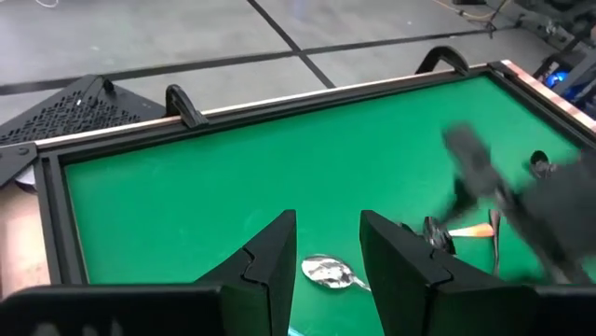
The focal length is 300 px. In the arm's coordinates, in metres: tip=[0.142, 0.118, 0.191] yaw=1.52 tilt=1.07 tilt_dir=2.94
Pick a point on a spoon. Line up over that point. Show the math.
Spoon: pixel (326, 270)
Spot straight below the gripper: below the picture
Gap right in the picture: about 0.066 m
Gap up in the picture: about 0.064 m
Picture right, in the arm's axes = (cos(yaw), sin(yaw)) = (cos(1.52), sin(1.52)) = (0.051, 0.999)
Picture up, in the arm's axes = (-sin(yaw), cos(yaw)) = (-0.999, 0.051)
Move = gap right * picture right + gap up * picture up = 0.066 * (0.051, 0.999) + 0.064 * (-0.999, 0.051) = (-0.061, 0.069) m
Target = tip + move = (0.142, 0.118) + (-0.061, 0.069) = (0.081, 0.187) m
Distance to move = sqrt((-0.061)^2 + 0.069^2) = 0.092 m
Already lined up (within 0.02 m)? 0.092 >= 0.02, so no
